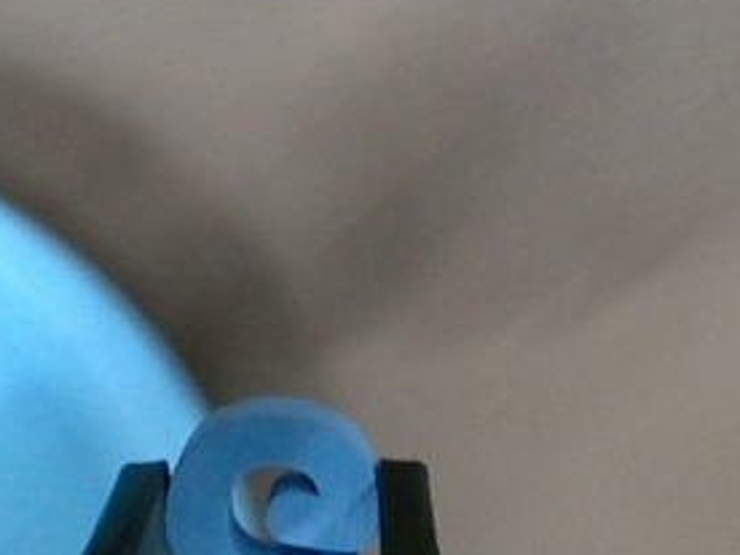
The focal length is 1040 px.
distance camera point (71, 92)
18.1 centimeters
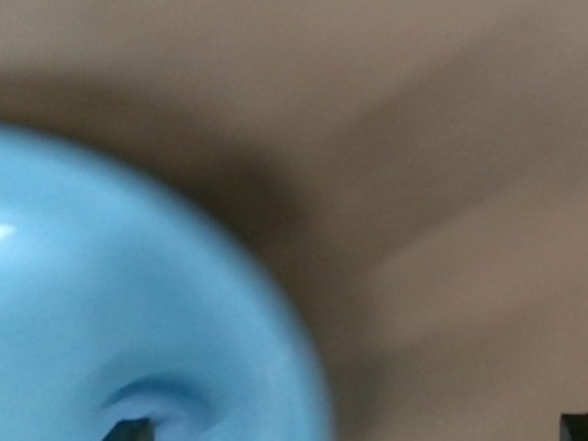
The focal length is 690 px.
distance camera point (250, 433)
23.1 centimeters
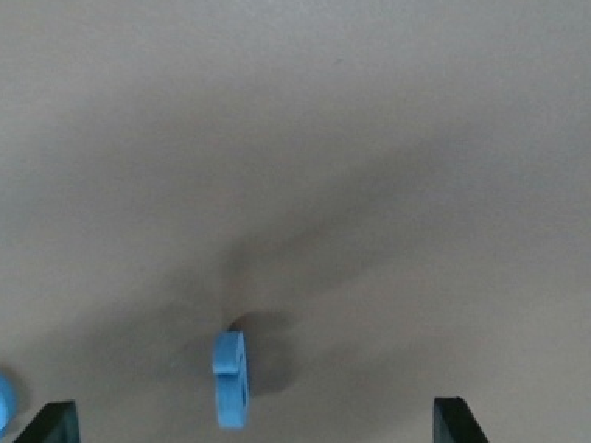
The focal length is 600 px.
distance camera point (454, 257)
20.5 centimeters
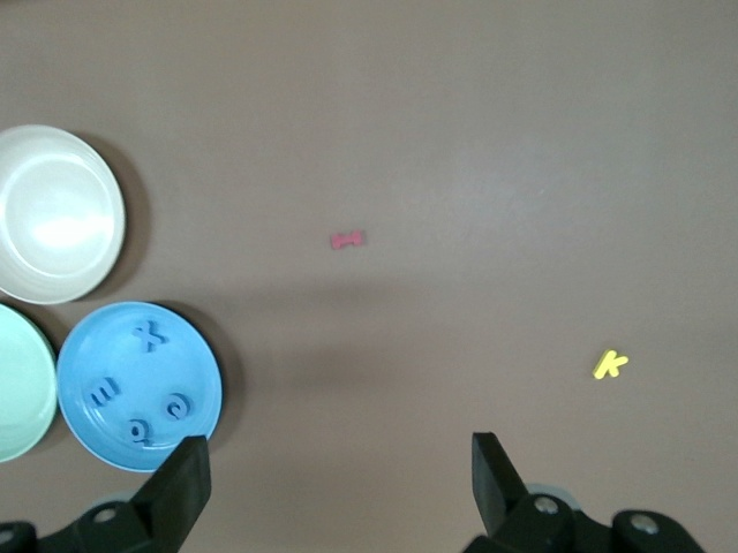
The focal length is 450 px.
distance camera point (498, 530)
9.4 centimeters
